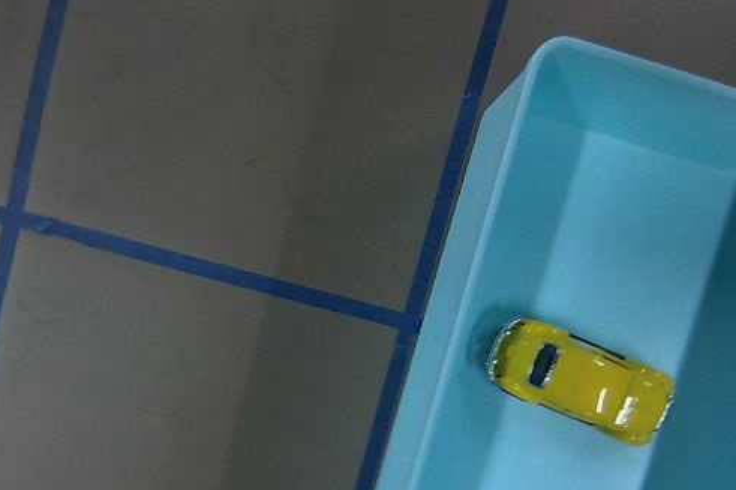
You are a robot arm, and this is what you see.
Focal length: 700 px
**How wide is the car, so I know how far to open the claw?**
Maybe 0.043 metres.

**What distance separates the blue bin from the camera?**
It's about 0.405 metres away.

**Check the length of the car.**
Around 0.102 metres long.

